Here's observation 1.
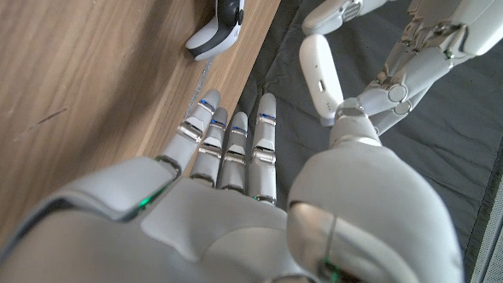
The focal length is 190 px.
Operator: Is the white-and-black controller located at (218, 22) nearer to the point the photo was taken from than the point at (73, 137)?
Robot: No
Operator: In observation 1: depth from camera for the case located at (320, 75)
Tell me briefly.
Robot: About 135 millimeters from the camera.
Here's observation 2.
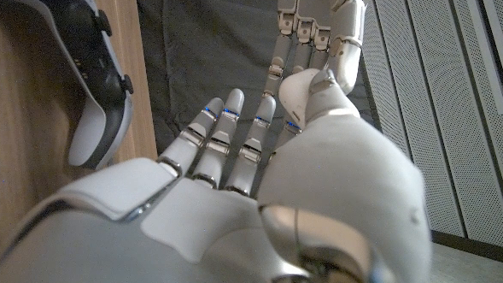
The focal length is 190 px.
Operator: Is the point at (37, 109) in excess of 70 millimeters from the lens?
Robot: Yes
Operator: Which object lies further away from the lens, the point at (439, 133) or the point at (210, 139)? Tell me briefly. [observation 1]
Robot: Looks like the point at (439, 133).
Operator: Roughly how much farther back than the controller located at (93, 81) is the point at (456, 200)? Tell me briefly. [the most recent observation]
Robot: 937 millimeters behind.
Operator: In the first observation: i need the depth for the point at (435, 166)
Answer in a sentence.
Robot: The camera is 583 millimeters from the point at (435, 166).
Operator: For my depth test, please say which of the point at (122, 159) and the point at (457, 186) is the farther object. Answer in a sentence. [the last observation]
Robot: The point at (457, 186) is farther.
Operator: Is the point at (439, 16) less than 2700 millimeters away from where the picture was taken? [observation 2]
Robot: Yes
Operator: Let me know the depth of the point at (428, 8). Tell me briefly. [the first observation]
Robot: 164 millimeters, roughly.
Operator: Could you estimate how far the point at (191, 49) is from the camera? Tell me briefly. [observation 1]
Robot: 253 millimeters from the camera.
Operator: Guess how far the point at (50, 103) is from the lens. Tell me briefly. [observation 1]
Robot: 142 millimeters, roughly.
